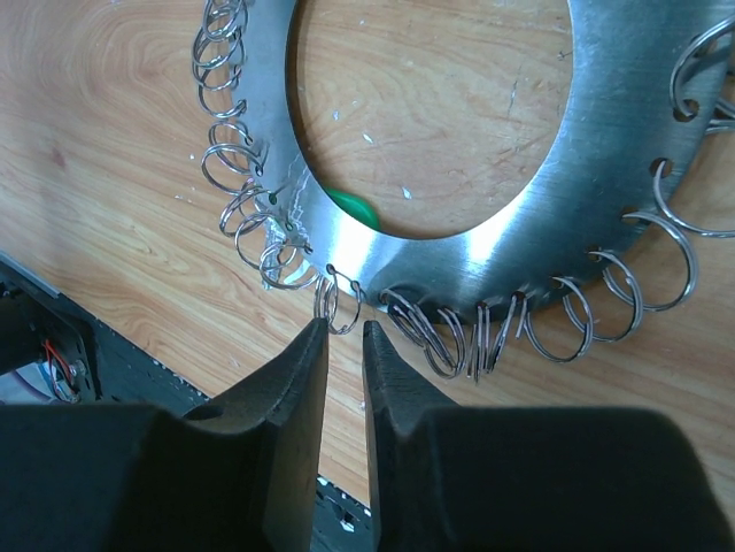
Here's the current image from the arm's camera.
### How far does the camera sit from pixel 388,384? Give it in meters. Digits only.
0.091

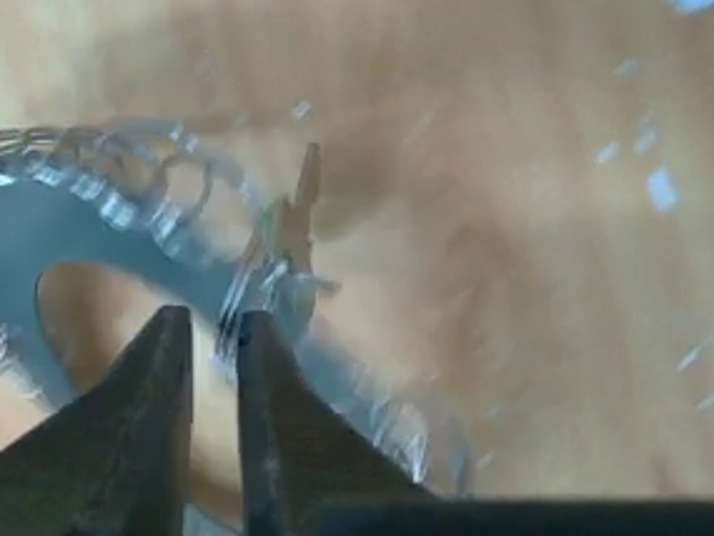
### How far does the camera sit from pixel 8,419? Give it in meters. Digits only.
0.286

